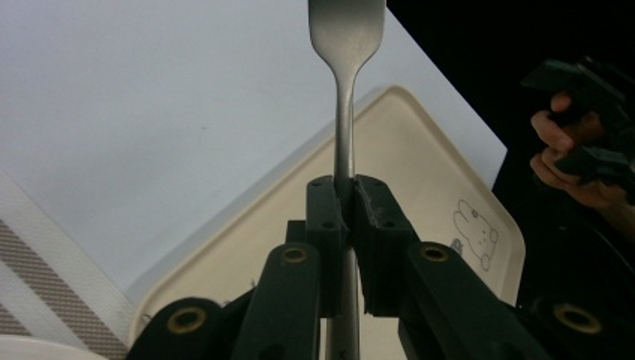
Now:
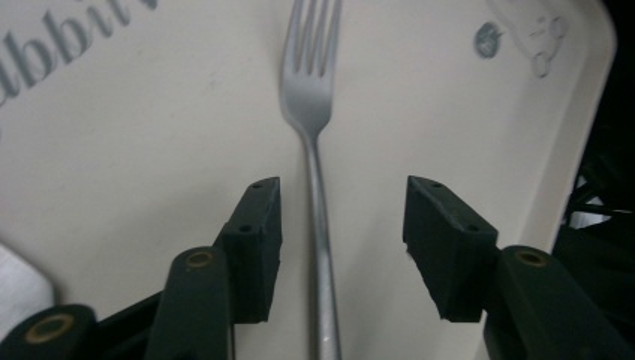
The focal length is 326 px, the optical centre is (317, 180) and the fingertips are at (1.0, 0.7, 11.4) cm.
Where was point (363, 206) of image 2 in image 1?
out of view
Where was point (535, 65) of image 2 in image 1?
[482, 262]
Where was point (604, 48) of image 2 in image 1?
[520, 250]
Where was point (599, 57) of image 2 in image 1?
[518, 255]
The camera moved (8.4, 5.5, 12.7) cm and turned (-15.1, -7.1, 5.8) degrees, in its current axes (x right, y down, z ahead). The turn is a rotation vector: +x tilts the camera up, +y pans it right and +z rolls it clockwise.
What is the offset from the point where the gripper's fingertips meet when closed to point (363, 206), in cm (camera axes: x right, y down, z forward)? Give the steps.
In image 1: out of view, so can't triangulate
Depth by eye ≈ 14.4 cm
Right of the camera = (x - centre x) · depth / focal length = (363 - 317) · 14.4 / 326 = 2.0 cm
Down from the camera = (y - centre y) · depth / focal length = (206 - 180) · 14.4 / 326 = 1.1 cm
From the fingertips = (right, down, depth) - fingertips = (2.0, 1.1, 14.4) - (1.0, 0.7, 11.4) = (1.0, 0.4, 3.0) cm
Would the fingertips close on that exact spot? no
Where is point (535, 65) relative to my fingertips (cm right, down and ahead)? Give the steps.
In image 1: (482, 262)
Lens distortion: small
Corrected for the turn = (482, 262) rotated by (15.1, 7.1, -5.8) degrees = (535, 157)
Shift in y = 157 - 65 = 92 px
Pixels from centre = 157 - 180 = -23 px
Depth = (focal length · move down - pixels from centre · move ahead) / shift = (326 · 5.5 - (-23) · 12.7) / 92 = (1793 - (-292.1)) / 92 = 2085.1 / 92 = 22.7 cm
Right of the camera ≈ 15.4 cm
Down from the camera ≈ -8.1 cm
From the fingertips = (right, down, depth) - fingertips = (15.4, -8.1, 22.7) - (1.0, 0.7, 11.4) = (14.4, -8.8, 11.3) cm
Would the fingertips close on that exact spot? no
